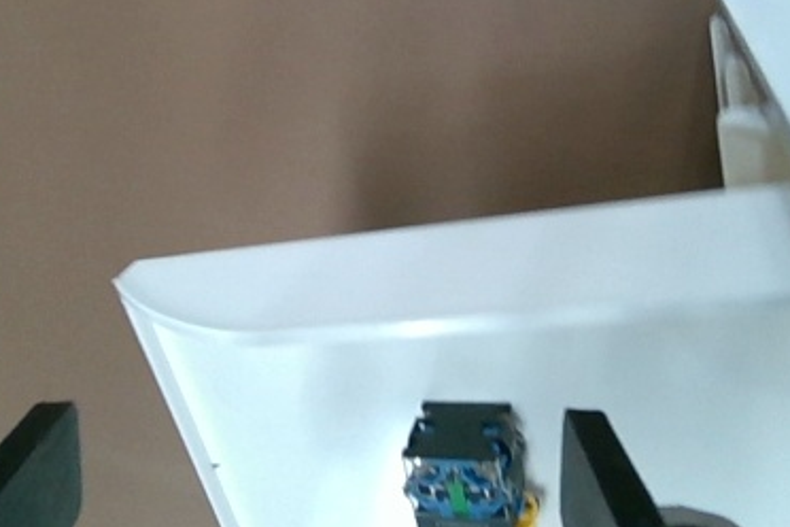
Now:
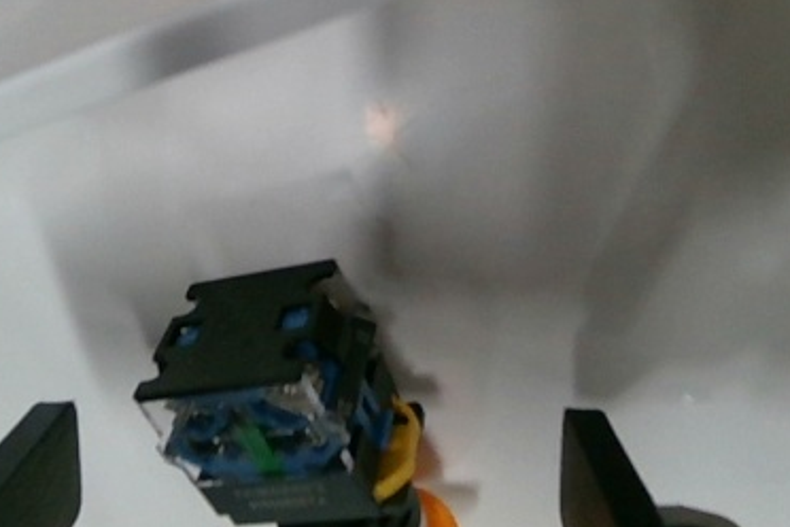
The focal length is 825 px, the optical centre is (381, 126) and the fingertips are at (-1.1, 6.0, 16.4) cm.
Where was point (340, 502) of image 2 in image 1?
out of view
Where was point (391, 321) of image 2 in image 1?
[532, 445]
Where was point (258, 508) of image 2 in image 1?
out of view
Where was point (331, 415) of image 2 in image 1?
[505, 484]
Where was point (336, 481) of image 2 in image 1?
[497, 525]
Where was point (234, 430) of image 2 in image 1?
[447, 483]
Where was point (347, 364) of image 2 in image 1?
[513, 461]
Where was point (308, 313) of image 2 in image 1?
[498, 428]
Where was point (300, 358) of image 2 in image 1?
[493, 450]
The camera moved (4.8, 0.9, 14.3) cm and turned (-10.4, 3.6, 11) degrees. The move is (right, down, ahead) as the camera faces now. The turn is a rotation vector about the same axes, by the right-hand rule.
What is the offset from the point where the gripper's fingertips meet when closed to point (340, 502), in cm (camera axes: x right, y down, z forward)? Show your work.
Match in image 1: out of view, so can't triangulate
Estimated depth ~ 15.3 cm
Right of the camera = (x - centre x) * depth / focal length = (340 - 381) * 15.3 / 825 = -0.8 cm
Down from the camera = (y - centre y) * depth / focal length = (502 - 126) * 15.3 / 825 = 7.0 cm
From the fingertips = (right, down, depth) - fingertips = (-0.8, 7.0, 15.3) - (-1.1, 6.0, 16.4) = (0.3, 1.0, -1.1) cm
Between the fingers? yes
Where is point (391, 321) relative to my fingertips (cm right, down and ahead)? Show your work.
Match in image 1: (532, 445)
Lens distortion: small
Without the rotation = (532, 445) rotated by (10.4, -3.6, -11) degrees = (514, 254)
Disparity in x = 514 - 391 = 123 px
Pixels from centre = 514 - 381 = 133 px
Depth = (focal length * move right - pixels from centre * move ahead) / disparity = (825 * 4.8 - 133 * 14.3) / 123 = (3960 - 1901.9) / 123 = 2058.1 / 123 = 16.7 cm
Right of the camera = (x - centre x) * depth / focal length = (391 - 381) * 16.7 / 825 = 0.2 cm
Down from the camera = (y - centre y) * depth / focal length = (321 - 126) * 16.7 / 825 = 3.9 cm
From the fingertips = (right, down, depth) - fingertips = (0.2, 3.9, 16.7) - (-1.1, 6.0, 16.4) = (1.3, -2.1, 0.3) cm
Between the fingers? no
